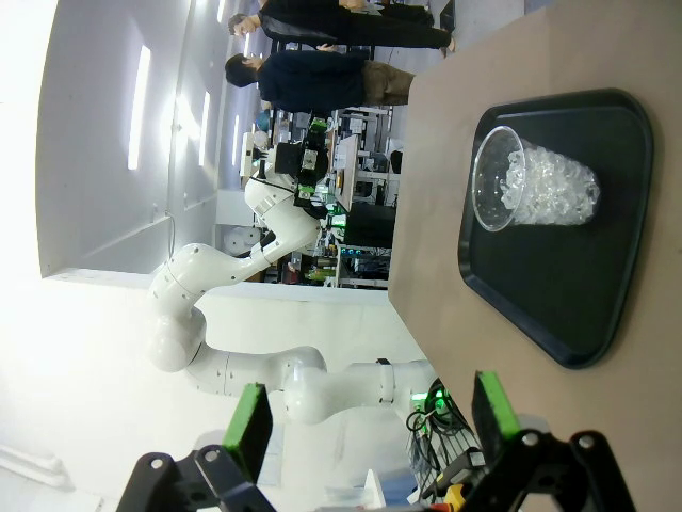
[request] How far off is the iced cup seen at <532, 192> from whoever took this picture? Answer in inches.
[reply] 11.0
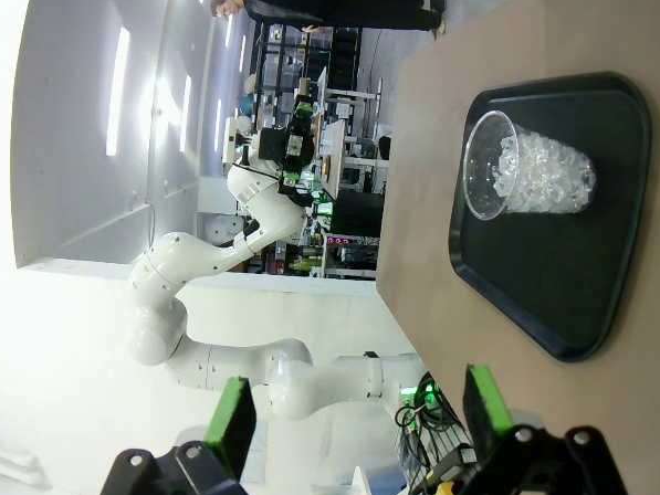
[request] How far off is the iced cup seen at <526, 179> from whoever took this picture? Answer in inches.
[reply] 11.1
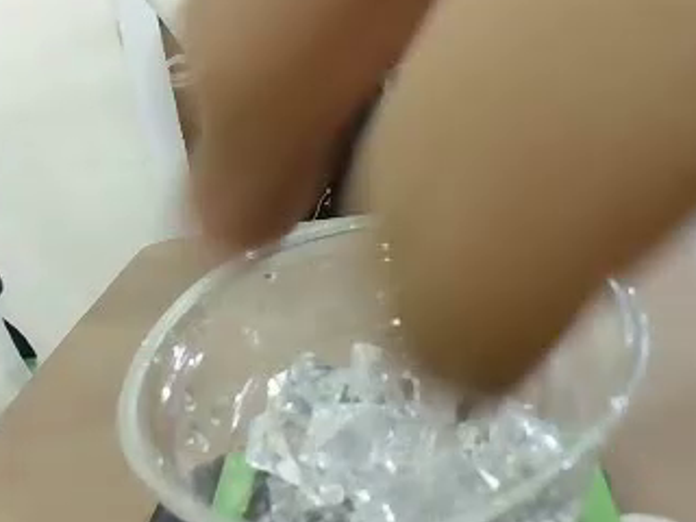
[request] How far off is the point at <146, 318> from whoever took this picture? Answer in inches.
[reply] 28.2
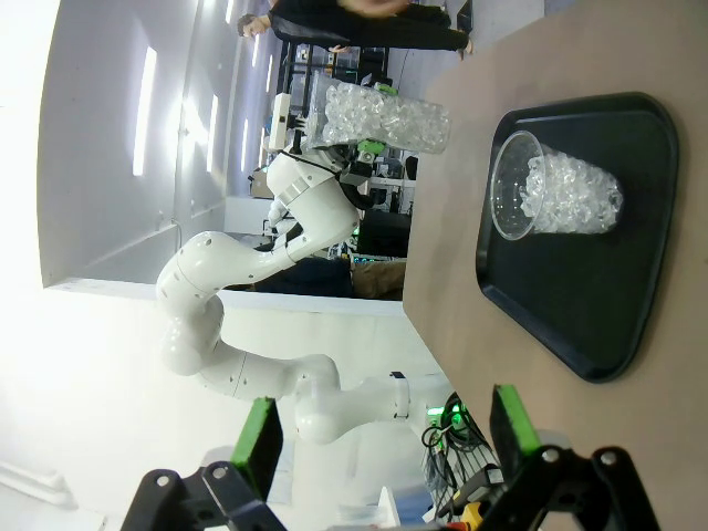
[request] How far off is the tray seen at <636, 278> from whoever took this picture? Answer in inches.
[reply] 11.0
